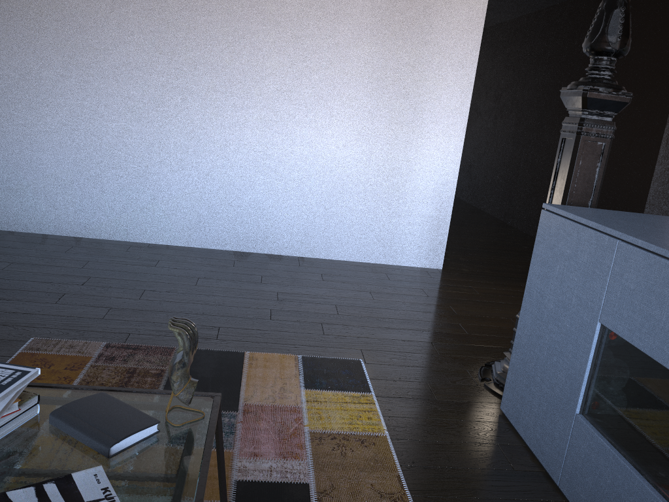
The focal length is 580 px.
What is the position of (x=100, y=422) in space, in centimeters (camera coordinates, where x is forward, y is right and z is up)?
(113, -46, -33)

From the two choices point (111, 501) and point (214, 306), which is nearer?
point (111, 501)

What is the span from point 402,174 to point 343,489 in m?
2.81

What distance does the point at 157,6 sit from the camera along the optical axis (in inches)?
147

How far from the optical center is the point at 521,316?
219 centimetres

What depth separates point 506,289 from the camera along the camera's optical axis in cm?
405

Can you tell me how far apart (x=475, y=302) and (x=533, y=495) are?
76.9 inches

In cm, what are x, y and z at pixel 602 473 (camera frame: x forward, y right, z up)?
(161, 75, -61)

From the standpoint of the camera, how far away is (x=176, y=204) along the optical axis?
13.3 feet

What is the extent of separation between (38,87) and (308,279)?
85.1 inches

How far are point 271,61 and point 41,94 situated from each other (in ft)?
4.97

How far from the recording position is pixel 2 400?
3.51 ft

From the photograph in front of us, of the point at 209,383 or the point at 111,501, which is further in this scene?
the point at 209,383

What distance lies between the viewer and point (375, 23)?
3889 millimetres

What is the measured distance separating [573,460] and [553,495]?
14cm

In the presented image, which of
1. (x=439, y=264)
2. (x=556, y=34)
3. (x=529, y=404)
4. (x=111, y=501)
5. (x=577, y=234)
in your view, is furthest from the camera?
(x=556, y=34)

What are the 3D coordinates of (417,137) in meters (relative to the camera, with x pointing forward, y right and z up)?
(4.11, 0.59, 0.83)

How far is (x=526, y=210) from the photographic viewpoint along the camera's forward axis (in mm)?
6424

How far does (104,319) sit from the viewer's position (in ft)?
8.91

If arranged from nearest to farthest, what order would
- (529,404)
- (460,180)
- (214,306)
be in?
(529,404) < (214,306) < (460,180)

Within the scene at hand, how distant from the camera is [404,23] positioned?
391cm

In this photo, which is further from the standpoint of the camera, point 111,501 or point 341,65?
point 341,65

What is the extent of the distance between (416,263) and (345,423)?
7.99 ft
